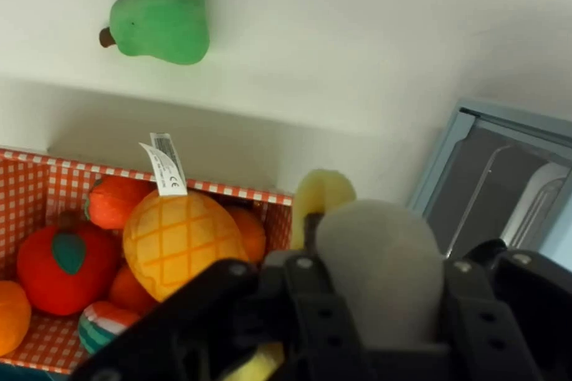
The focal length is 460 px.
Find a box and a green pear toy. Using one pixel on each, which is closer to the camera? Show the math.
Box: at (2, 191), depth ≈ 38.3 cm
Green pear toy: at (166, 19), depth ≈ 33.6 cm
Comparison: 33.6 < 38.3
Answer: green pear toy
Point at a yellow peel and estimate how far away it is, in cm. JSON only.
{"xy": [328, 187], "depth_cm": 17.8}
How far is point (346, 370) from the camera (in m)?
0.079
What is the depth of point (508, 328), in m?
0.091
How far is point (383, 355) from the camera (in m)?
0.094
